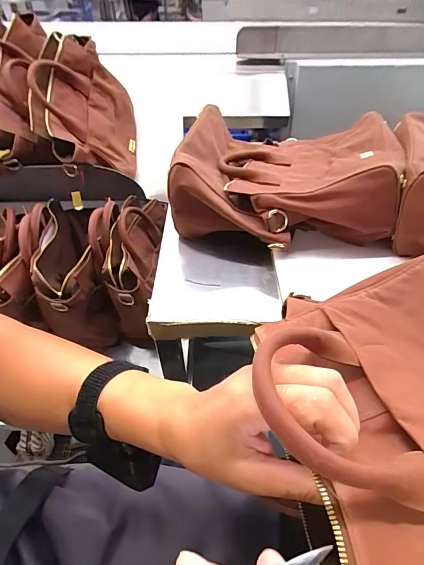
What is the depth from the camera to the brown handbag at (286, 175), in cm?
53.2
